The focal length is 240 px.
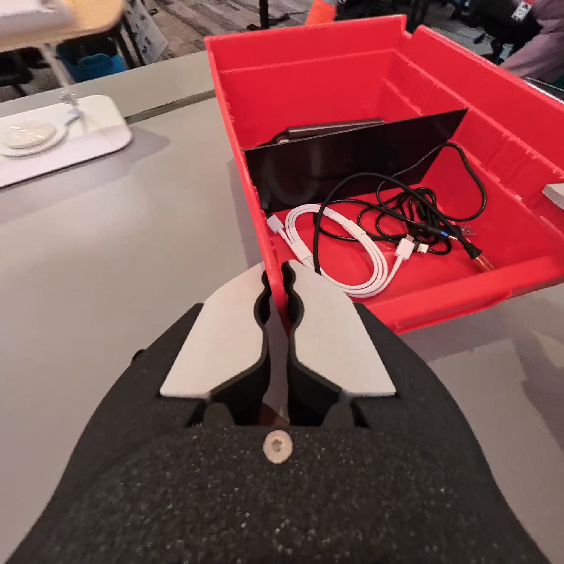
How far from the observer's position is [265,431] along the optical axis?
52mm

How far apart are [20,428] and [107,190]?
0.780ft

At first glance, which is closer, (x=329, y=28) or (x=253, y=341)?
(x=253, y=341)

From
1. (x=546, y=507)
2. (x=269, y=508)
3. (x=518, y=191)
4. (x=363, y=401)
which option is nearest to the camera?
(x=269, y=508)

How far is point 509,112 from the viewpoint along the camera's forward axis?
0.177 metres

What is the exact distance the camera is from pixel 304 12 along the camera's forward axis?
8.439ft

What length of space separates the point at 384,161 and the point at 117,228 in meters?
0.277

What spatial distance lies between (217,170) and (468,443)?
0.320 meters

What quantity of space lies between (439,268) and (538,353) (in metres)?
0.093

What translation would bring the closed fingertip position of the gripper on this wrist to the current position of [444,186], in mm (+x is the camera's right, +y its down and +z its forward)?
(163, -85, 92)

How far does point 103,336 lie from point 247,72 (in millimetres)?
287

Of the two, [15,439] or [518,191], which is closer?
[15,439]

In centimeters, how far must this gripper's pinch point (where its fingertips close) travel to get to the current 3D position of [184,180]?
21.5

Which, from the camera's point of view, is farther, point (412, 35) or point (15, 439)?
point (412, 35)

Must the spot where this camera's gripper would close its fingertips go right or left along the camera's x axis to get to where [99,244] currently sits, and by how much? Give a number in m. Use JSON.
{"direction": "left", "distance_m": 0.182}

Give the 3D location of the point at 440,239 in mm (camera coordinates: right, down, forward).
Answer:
(147, -39, 220)

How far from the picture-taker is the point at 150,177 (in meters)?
0.287

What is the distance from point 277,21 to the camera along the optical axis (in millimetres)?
2399

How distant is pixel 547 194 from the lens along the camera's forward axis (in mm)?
155

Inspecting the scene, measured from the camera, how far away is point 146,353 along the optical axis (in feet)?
0.240

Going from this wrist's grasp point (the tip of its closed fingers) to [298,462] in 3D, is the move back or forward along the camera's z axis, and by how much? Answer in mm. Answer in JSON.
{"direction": "back", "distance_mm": 96}

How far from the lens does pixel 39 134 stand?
1.015 feet

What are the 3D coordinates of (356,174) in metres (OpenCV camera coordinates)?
(0.069, -0.100, 0.219)

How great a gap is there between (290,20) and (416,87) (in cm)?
336.6

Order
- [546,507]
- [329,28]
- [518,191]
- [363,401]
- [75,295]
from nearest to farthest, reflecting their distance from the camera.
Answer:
[363,401] → [546,507] → [518,191] → [75,295] → [329,28]

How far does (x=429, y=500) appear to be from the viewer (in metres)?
0.042

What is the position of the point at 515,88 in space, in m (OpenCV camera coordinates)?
(0.169, -0.140, 0.171)
